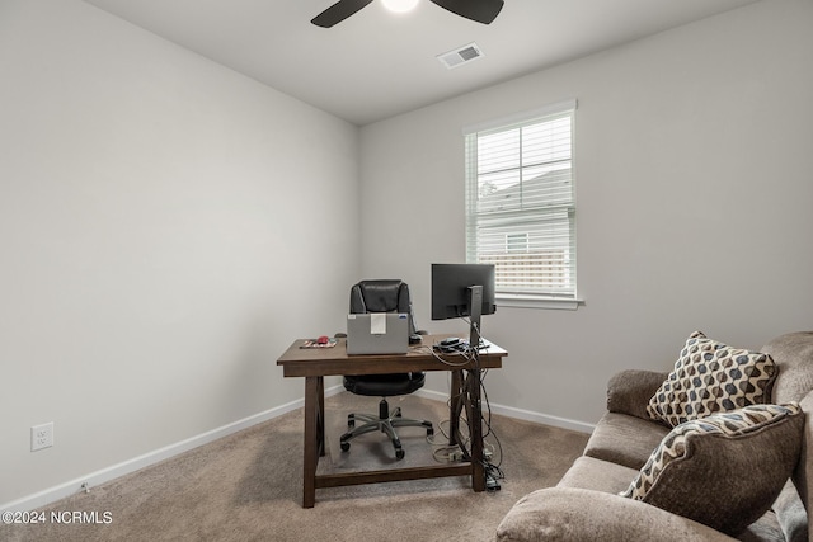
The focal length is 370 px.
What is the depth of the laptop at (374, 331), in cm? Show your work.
Endpoints: (346, 334), (409, 334)
Actual size ≈ 34.1 cm
Size in the image = 409 - 346 = 63 px
Depth = focal length * actual size / size in the image = 370 * 34.1 / 63 = 200.3 cm
